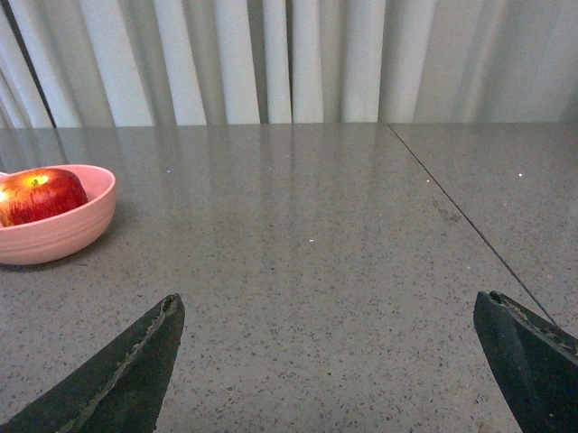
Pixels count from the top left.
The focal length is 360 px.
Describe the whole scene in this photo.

A speckled grey-brown tabletop stretches back towards a pale, pleated curtain. On the left, a pink bowl holding a red and yellow apple is partly cut off by the edge of the photo. Two dark gripper fingers reach in from the lower corners, and a dark line runs across the right side of the table.

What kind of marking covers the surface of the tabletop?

Small speckles

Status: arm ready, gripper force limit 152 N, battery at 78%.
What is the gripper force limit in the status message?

152 N

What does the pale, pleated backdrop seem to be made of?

Fabric

Of the two, the apple at <41, 195> and point <18, 33>, which is closest to the camera?

The closer one is the apple at <41, 195>.

